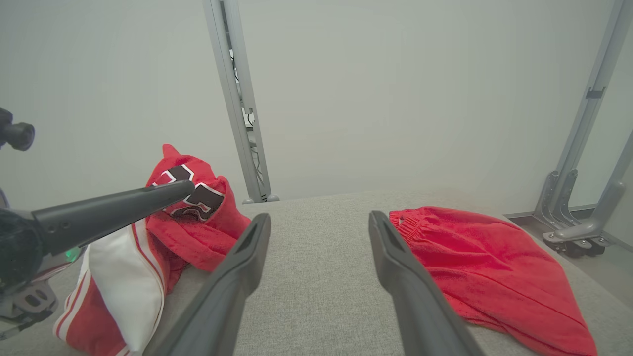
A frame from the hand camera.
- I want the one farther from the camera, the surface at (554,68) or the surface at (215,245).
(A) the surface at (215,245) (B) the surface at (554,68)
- (B) the surface at (554,68)
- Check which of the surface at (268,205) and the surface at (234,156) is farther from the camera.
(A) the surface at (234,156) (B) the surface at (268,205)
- (A) the surface at (234,156)
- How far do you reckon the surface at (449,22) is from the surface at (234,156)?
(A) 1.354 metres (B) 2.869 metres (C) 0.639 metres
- (C) 0.639 metres
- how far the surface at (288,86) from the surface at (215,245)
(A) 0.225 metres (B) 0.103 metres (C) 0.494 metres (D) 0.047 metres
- (C) 0.494 metres
